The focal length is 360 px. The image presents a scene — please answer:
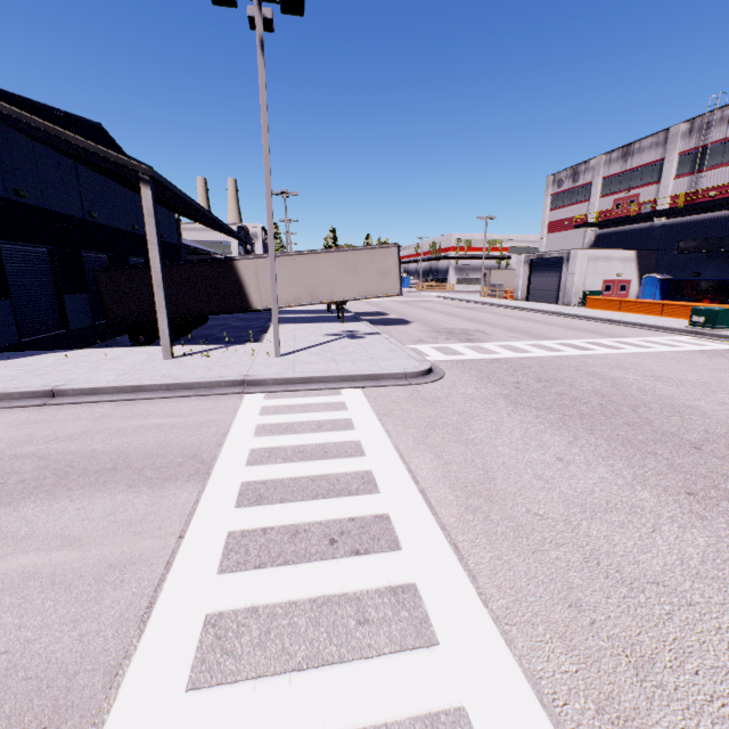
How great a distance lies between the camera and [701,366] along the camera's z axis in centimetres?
1191

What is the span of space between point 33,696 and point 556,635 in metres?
3.86

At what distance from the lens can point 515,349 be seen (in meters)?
14.7

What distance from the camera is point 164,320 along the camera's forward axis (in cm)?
1117

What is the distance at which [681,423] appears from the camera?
7262mm

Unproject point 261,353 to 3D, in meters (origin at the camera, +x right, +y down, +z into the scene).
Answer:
(-3.51, -0.37, 12.41)

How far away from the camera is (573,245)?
139 feet

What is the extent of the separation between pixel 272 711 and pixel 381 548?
1.70 metres

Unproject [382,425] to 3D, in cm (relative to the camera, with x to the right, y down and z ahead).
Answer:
(34, 119, 712)

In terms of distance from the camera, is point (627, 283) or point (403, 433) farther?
point (627, 283)

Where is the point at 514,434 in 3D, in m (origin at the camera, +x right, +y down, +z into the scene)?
(2.76, 1.29, 6.72)

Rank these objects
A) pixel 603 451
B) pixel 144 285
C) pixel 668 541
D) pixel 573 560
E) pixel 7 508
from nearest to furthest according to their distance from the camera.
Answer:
pixel 573 560 < pixel 668 541 < pixel 7 508 < pixel 603 451 < pixel 144 285

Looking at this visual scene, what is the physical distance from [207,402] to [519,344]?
12.7 m

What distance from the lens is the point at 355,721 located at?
7.80 ft

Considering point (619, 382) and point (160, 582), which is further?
point (619, 382)

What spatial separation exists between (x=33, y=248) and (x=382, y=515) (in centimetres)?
1793

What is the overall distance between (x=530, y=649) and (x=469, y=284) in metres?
77.6

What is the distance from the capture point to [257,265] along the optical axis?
18.9 metres

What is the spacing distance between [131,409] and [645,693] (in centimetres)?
893

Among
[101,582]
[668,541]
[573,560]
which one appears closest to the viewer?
[101,582]

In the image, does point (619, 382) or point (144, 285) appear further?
point (144, 285)

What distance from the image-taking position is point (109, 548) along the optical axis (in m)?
3.88

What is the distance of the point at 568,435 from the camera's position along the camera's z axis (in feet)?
21.9
